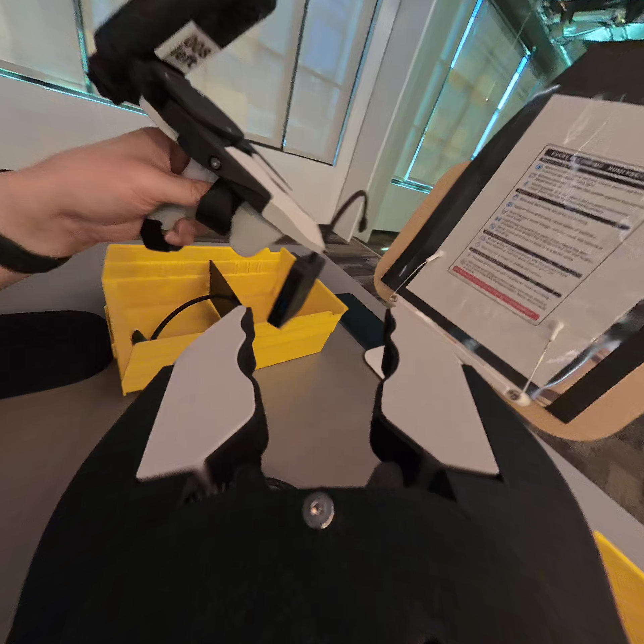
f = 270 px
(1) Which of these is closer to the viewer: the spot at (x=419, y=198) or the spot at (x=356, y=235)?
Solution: The spot at (x=356, y=235).
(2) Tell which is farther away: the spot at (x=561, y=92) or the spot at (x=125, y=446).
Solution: The spot at (x=561, y=92).
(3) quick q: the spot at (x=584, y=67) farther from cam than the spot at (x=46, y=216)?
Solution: Yes.
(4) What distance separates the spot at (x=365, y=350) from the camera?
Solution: ~52.2cm.
